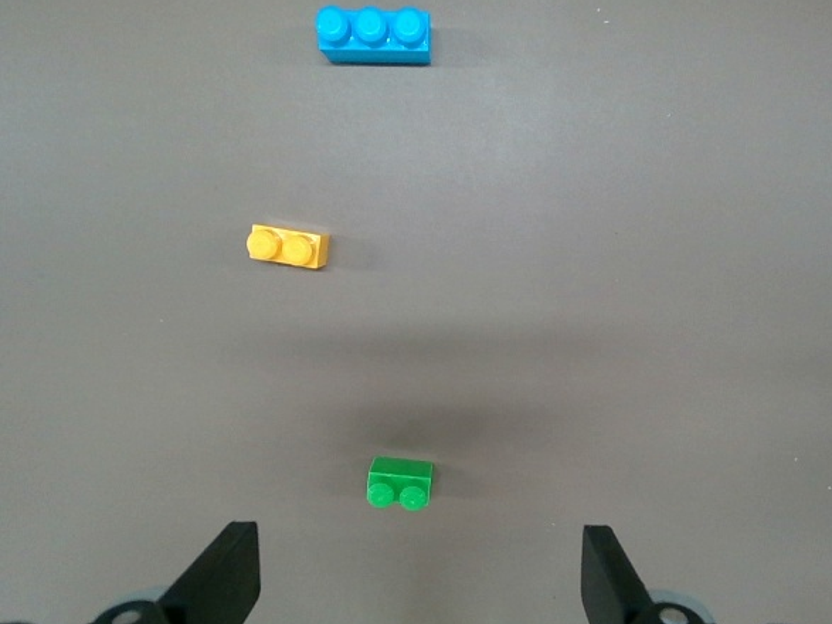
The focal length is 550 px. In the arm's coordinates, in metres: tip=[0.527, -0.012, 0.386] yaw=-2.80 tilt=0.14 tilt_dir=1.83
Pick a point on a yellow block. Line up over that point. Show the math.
Yellow block: at (285, 246)
Where the gripper would land: (451, 300)
Error right in the image ≈ -0.148 m
Error up in the image ≈ 0.061 m
Image right, in the arm's axes = (cos(yaw), sin(yaw)) = (cos(-2.80), sin(-2.80)) = (-0.942, -0.335)
Image up, in the arm's axes = (-sin(yaw), cos(yaw)) = (0.335, -0.942)
Move = error right · image right + error up · image up = -0.148 · (-0.942, -0.335) + 0.061 · (0.335, -0.942) = (0.160, -0.008) m
New position = tip + move = (0.527, -0.012) + (0.160, -0.008) = (0.687, -0.020) m
Length of the move = √(0.160² + (-0.008)²) = 0.160 m
Lined up to begin with (within 0.02 m)? 0.160 ≥ 0.02, so no
